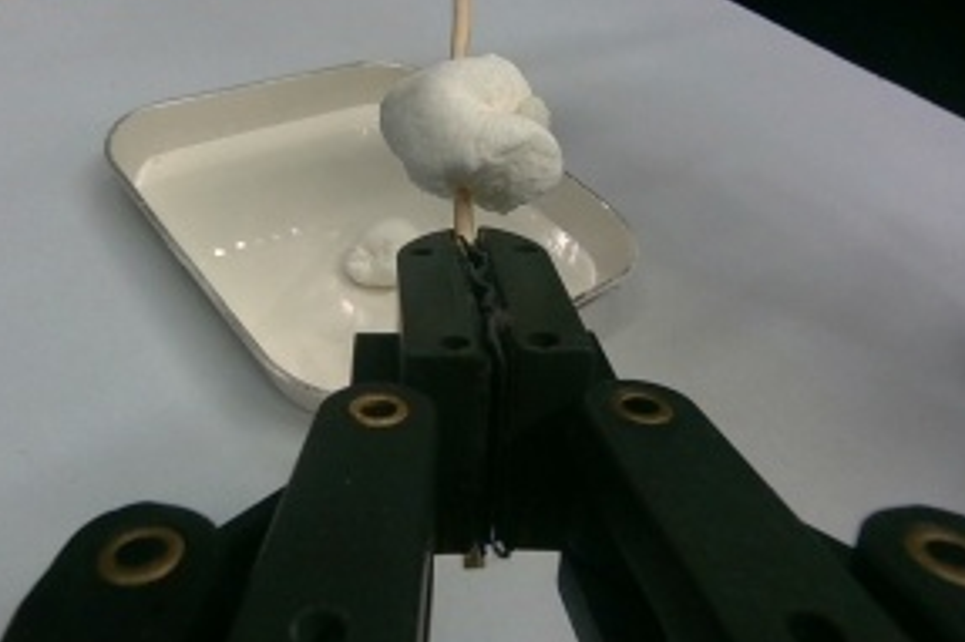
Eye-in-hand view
The photo places the white blob at 368,263 at a depth of 25 centimetres.
Given the marshmallow at 469,136 and the tray, the farther one from the lens is the tray.
